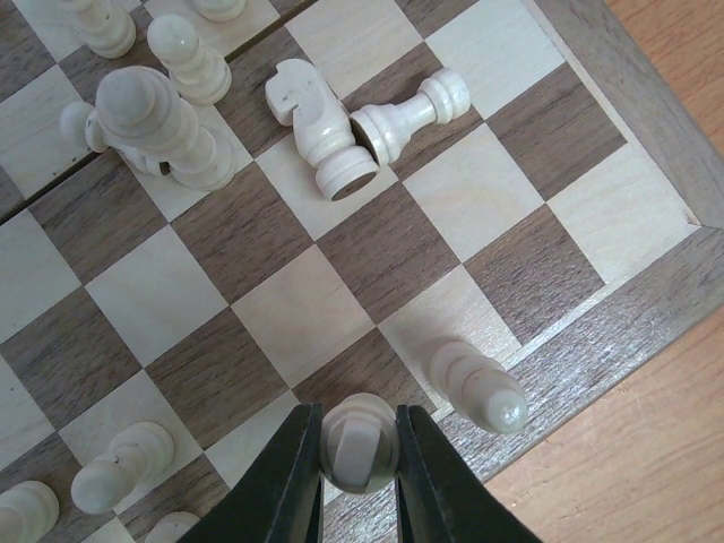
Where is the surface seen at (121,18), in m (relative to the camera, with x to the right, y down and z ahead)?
(-0.066, -0.071, 0.122)

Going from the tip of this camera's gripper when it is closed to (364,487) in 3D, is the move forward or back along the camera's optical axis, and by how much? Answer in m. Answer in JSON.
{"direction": "back", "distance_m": 0.023}

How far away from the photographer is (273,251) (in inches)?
5.02

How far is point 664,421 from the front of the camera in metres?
0.151

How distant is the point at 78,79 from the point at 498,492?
7.35 inches

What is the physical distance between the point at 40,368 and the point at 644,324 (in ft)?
0.576

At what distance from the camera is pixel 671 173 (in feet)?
0.424

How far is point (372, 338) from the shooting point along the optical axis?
0.127 meters

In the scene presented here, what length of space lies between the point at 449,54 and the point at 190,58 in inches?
2.86

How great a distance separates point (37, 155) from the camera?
5.03 inches

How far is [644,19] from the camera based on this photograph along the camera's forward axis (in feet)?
0.512

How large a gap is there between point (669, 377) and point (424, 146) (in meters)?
0.117

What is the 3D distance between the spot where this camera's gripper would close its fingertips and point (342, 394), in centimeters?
3.2

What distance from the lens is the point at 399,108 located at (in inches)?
4.65

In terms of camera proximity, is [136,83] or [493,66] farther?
[493,66]

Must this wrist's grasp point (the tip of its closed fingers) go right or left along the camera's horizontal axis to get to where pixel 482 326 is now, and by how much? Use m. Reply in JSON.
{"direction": "right", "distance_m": 0.035}

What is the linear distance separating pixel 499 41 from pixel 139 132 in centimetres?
10.4

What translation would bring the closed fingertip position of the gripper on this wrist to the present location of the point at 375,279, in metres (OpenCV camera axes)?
(0.004, -0.033, 0.033)

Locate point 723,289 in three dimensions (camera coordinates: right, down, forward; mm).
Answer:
(107, 4, 128)

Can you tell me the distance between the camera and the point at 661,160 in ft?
0.424

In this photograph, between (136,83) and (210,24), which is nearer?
(136,83)

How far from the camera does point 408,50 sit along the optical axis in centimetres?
13.0

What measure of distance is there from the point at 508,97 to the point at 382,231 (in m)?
0.054

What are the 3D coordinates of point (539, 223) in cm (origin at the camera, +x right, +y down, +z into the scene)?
(5.3, -1.5, 12.9)

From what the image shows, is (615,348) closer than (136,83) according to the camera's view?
No
